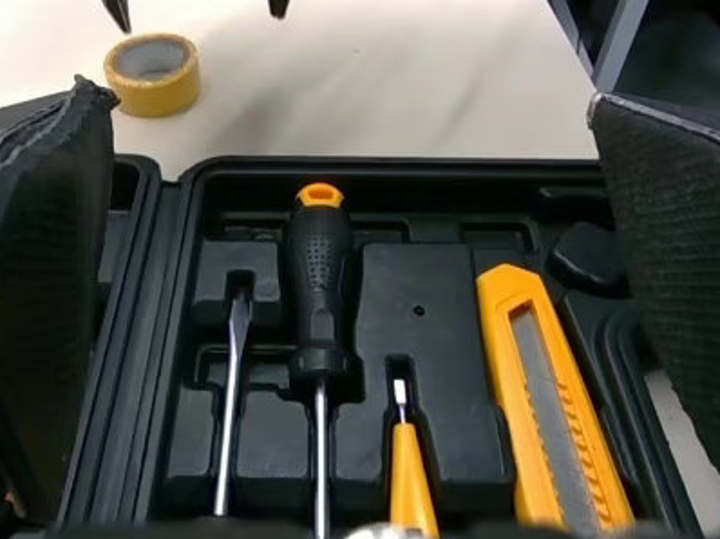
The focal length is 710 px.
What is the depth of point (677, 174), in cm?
7.7
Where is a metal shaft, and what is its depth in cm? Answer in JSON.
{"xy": [321, 395], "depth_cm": 21.8}
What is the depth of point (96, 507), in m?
0.191
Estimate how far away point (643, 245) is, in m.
0.085
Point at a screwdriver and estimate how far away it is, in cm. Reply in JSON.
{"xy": [317, 237], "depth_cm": 26.0}
